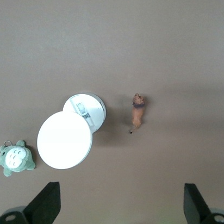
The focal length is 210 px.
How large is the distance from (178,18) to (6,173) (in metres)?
0.670

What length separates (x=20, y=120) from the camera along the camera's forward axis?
2.219 ft

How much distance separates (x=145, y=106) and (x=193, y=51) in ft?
0.664

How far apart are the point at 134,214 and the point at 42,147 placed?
0.434 meters

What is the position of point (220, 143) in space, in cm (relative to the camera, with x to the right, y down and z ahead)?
(32.9, 9.7, 60.6)

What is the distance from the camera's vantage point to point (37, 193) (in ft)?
2.395

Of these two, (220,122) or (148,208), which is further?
(148,208)

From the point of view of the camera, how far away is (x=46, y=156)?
0.436 meters

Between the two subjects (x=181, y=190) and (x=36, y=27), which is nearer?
(x=36, y=27)

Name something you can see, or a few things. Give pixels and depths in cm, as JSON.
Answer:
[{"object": "statue", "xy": [137, 113], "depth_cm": 55.9}]

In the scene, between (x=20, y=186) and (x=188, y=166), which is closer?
(x=188, y=166)

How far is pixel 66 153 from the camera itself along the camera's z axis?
1.399 feet

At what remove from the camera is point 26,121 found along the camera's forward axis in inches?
26.54

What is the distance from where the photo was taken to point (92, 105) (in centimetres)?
59.9

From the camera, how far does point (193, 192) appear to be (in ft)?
0.414

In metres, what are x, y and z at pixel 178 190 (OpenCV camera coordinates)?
(0.215, 0.254, 0.659)

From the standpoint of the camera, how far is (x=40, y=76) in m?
0.636

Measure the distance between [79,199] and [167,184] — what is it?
298 mm
